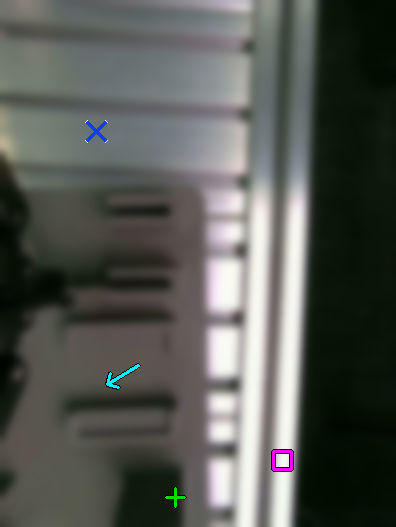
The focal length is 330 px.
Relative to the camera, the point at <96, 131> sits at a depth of 7.3 inches.
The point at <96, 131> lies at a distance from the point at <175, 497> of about 8.0 inches.
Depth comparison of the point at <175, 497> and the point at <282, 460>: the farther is the point at <282, 460>.
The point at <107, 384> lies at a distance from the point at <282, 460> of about 4.5 inches.
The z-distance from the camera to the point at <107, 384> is 7.2 inches.
